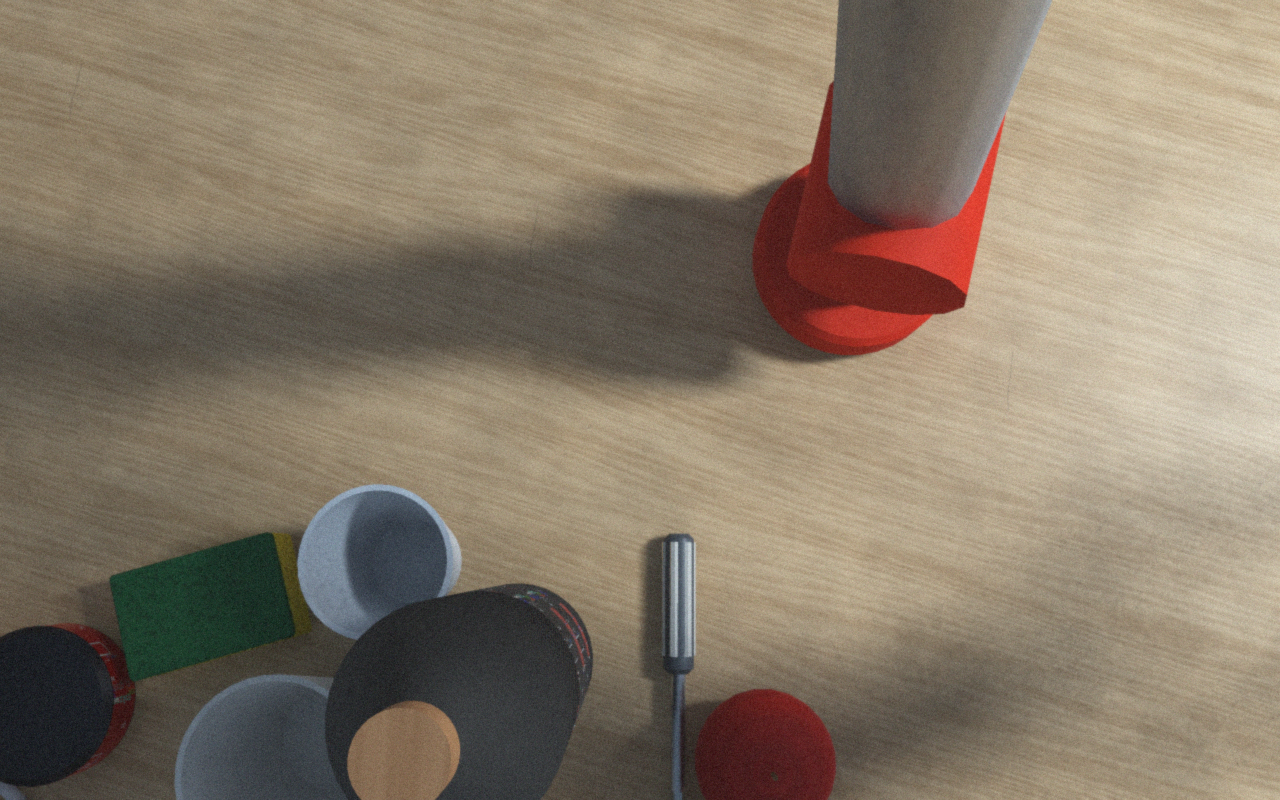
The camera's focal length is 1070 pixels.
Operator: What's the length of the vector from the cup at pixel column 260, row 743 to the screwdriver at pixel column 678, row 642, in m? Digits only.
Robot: 0.233
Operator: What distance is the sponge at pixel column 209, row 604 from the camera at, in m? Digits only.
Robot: 0.585
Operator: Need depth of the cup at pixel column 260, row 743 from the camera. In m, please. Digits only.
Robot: 0.580
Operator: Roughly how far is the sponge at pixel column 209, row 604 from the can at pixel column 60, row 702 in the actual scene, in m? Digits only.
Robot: 0.094
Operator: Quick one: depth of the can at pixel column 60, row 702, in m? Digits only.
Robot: 0.579
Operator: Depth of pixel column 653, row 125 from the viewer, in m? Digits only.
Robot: 0.666
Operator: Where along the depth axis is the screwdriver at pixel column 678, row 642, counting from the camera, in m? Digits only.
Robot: 0.602
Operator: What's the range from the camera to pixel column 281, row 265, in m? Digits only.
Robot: 0.651
